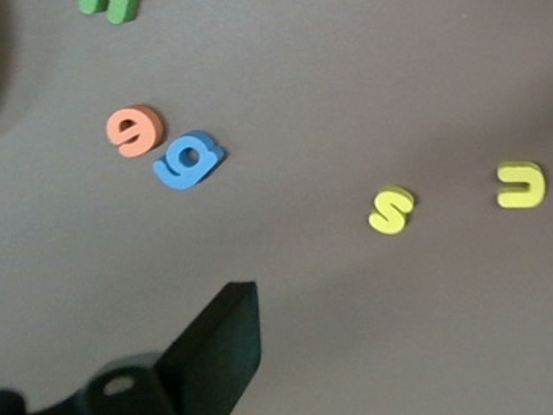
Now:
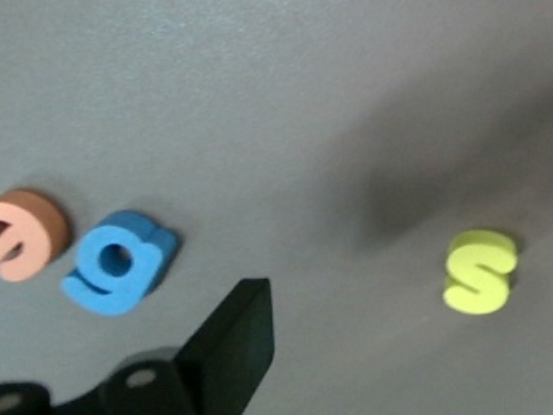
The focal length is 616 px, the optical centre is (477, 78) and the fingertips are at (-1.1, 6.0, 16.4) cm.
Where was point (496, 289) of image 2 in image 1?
[398, 220]
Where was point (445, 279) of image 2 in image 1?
[372, 208]
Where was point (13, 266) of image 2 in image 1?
[129, 148]
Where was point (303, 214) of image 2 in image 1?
[301, 157]
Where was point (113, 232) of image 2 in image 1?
[192, 140]
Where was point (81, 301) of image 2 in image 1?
[162, 177]
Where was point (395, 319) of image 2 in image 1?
[338, 227]
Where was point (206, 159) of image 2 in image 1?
[255, 113]
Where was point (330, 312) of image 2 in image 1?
[301, 216]
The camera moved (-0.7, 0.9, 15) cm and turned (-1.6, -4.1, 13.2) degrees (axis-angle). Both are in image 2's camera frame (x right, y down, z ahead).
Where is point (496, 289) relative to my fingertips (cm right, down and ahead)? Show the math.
Same point in image 1: (398, 220)
Lens distortion: small
With the camera's turn undone = (398, 220) rotated by (1.6, 4.1, -13.2) degrees = (475, 211)
Shift in y = 211 - 289 = -78 px
Pixels from centre = 211 - 78 = 133 px
Depth = (focal length * move down - pixels from centre * move ahead) / shift = (616 * 0.9 - 133 * 15) / (-78) = (554.4 - 1995) / (-78) = -1440.6 / (-78) = 18.5 cm
Right of the camera = (x - centre x) * depth / focal length = (496 - 477) * 18.5 / 616 = 0.6 cm
Down from the camera = (y - centre y) * depth / focal length = (289 - 78) * 18.5 / 616 = 6.3 cm
Offset = (right, down, depth) - fingertips = (0.6, 6.3, 18.5) - (-1.1, 6.0, 16.4) = (1.7, 0.3, 2.1) cm
Between the fingers? no
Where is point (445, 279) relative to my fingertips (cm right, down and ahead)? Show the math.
Same point in image 1: (372, 208)
Lens distortion: small
With the camera's turn undone = (372, 208) rotated by (1.6, 4.1, -13.2) degrees = (447, 205)
Shift in y = 205 - 279 = -74 px
Pixels from centre = 205 - 78 = 127 px
Depth = (focal length * move down - pixels from centre * move ahead) / shift = (616 * 0.9 - 127 * 15) / (-74) = (554.4 - 1905) / (-74) = -1350.6 / (-74) = 18.3 cm
Right of the camera = (x - centre x) * depth / focal length = (445 - 477) * 18.3 / 616 = -1.0 cm
Down from the camera = (y - centre y) * depth / focal length = (279 - 78) * 18.3 / 616 = 6.0 cm
Offset = (right, down, depth) - fingertips = (-1.0, 6.0, 18.3) - (-1.1, 6.0, 16.4) = (0.1, 0.0, 1.9) cm
Between the fingers? no
